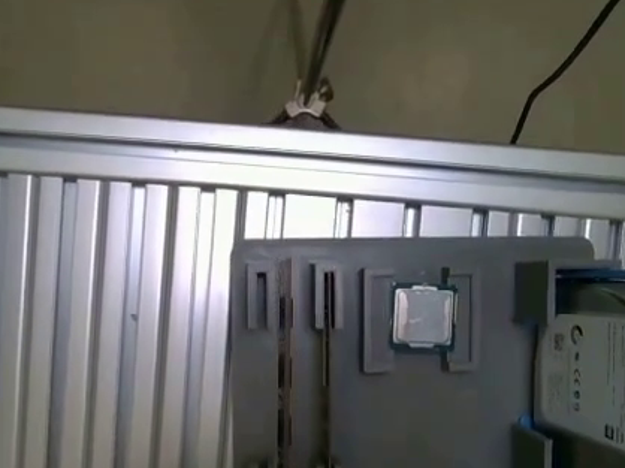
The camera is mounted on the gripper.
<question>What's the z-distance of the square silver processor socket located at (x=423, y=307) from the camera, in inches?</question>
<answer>12.7</answer>
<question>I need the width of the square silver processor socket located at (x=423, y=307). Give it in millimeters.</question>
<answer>34</answer>
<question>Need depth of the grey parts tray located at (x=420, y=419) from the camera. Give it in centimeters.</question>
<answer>33.7</answer>
